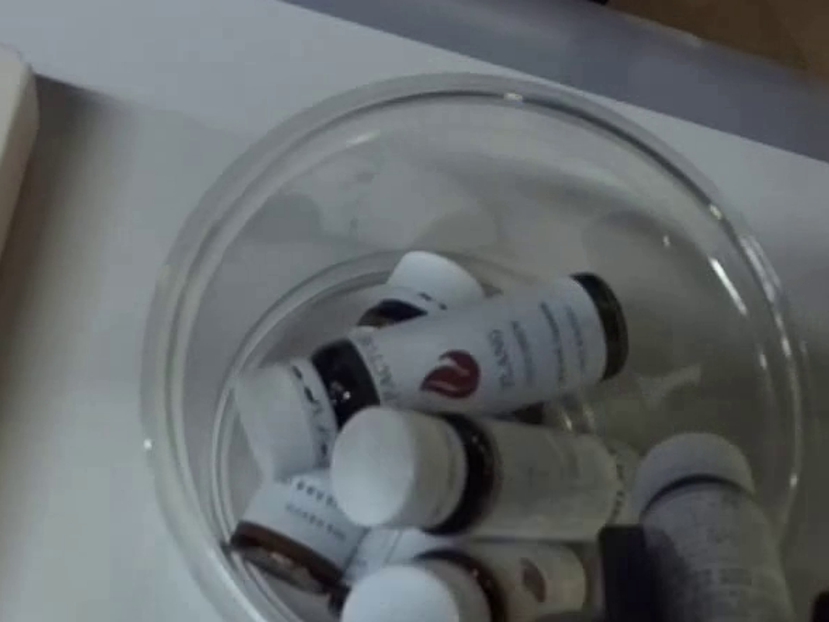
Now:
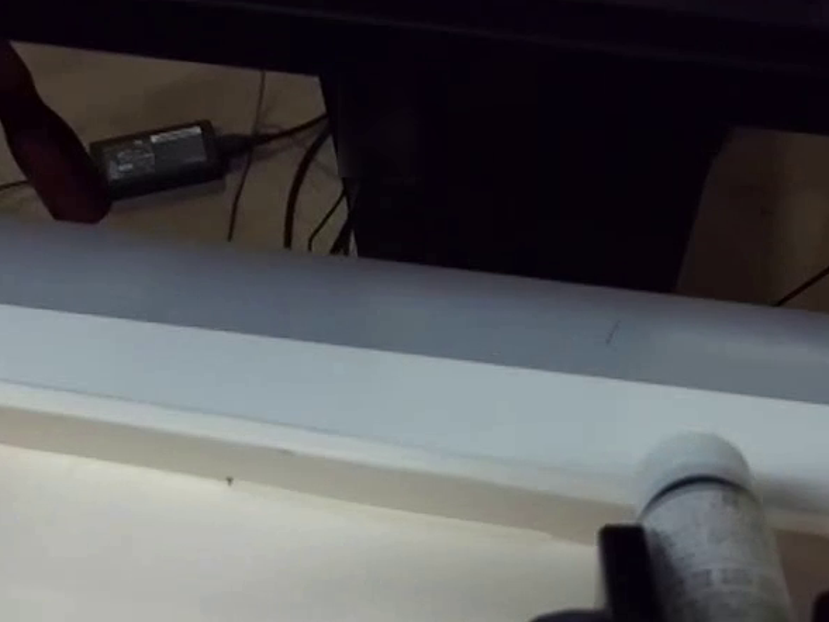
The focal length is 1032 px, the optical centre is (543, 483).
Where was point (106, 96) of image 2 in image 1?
out of view
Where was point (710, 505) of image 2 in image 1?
moved
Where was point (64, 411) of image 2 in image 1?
out of view
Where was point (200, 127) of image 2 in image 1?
out of view
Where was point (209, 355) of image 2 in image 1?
out of view
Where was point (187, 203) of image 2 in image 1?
out of view
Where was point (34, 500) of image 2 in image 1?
out of view
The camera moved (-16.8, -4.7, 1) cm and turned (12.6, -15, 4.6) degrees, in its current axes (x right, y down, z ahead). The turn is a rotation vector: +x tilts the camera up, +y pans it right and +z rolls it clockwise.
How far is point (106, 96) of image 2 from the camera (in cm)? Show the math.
In image 1: out of view, so can't triangulate
Depth by eye: about 118.0 cm
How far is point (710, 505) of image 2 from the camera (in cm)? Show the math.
In image 1: it moved, so can't triangulate
Depth by eye: about 17.0 cm
